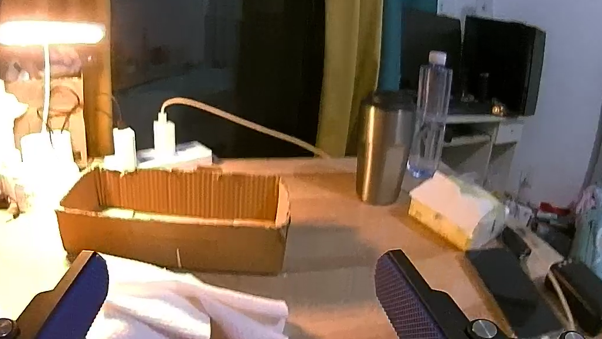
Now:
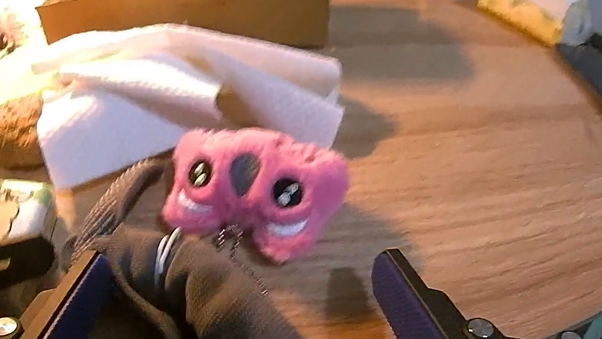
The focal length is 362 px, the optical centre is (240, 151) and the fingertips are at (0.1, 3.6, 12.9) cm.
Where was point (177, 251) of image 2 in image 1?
out of view
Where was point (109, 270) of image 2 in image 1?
out of view
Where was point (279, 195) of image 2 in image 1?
out of view
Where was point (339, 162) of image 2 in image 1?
out of view
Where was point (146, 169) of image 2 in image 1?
out of view
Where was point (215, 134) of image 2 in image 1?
out of view
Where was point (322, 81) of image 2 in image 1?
[276, 318]
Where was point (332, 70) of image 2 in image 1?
[283, 310]
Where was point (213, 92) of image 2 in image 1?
[208, 332]
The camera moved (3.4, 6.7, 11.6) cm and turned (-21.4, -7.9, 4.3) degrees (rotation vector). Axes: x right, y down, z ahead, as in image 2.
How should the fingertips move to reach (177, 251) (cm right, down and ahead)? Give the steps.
Same point in image 1: out of view, so can't triangulate
Estimated depth ≈ 11.3 cm
Right of the camera = (x − centre x) × depth / focal length = (177 − 240) × 11.3 / 362 = -2.0 cm
Down from the camera = (y − centre y) × depth / focal length = (251 − 151) × 11.3 / 362 = 3.1 cm
From the fingertips = (right, down, depth) − fingertips = (-2.0, 3.1, 11.3) − (0.1, 3.6, 12.9) = (-2.1, -0.5, -1.6) cm
Would closing now pinch that exact spot? maybe
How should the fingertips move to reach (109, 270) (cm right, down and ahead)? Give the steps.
Same point in image 1: out of view, so can't triangulate
Estimated depth ≈ 11.0 cm
Right of the camera ≈ -4.3 cm
Down from the camera ≈ 3.9 cm
From the fingertips = (right, down, depth) − fingertips = (-4.3, 3.9, 11.0) − (0.1, 3.6, 12.9) = (-4.4, 0.3, -1.9) cm
Would closing now pinch that exact spot? maybe
